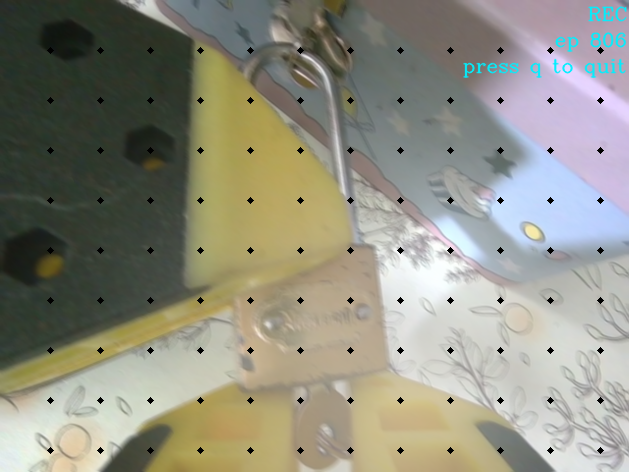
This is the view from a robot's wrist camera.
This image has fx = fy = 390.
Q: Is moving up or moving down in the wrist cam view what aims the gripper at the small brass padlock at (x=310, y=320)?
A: Up, in the image.
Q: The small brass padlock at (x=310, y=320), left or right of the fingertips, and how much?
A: Best guess: 0.3 cm to the left.
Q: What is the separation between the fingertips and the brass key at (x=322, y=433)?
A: That's about 2.0 cm.
